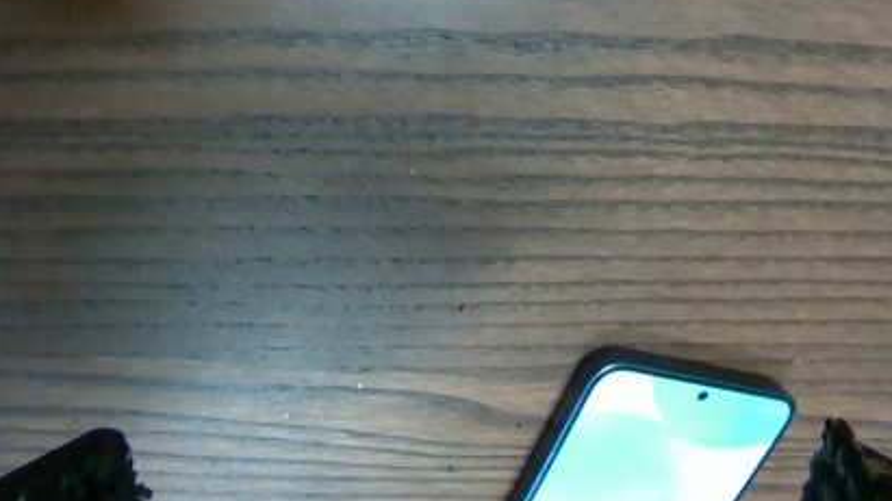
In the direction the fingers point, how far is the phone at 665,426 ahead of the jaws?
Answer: 8.6 cm
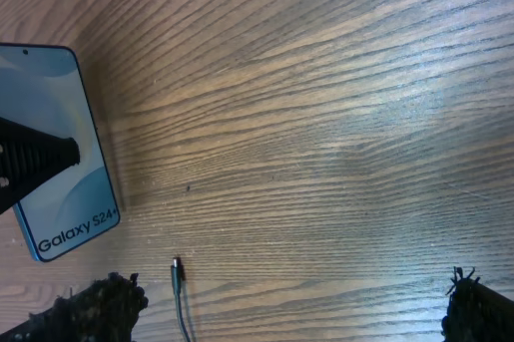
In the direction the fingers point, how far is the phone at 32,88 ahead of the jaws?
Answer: 16.3 cm
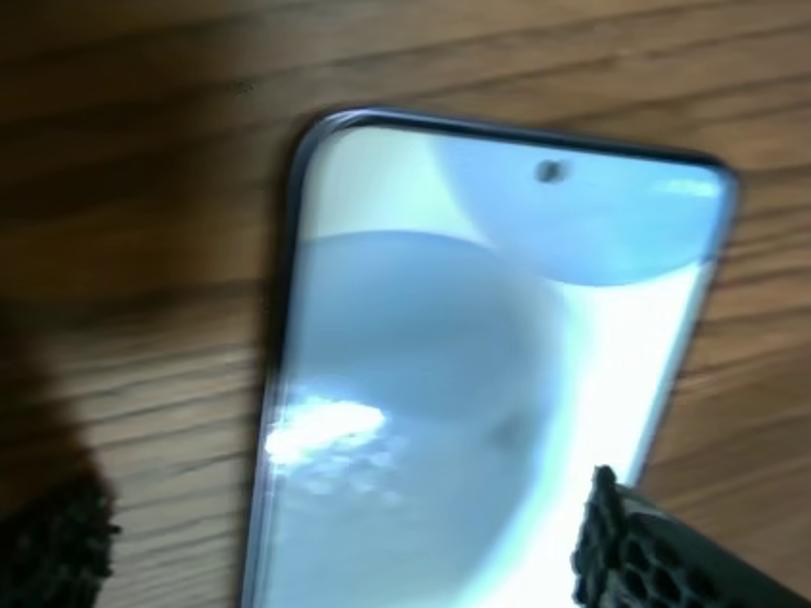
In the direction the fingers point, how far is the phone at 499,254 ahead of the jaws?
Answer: 1.6 cm
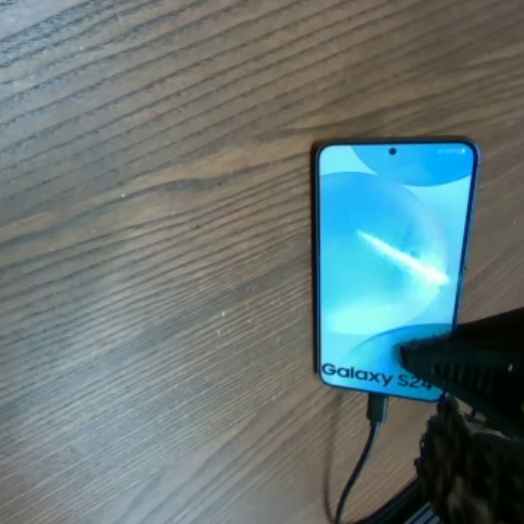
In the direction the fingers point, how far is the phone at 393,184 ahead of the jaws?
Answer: 16.1 cm
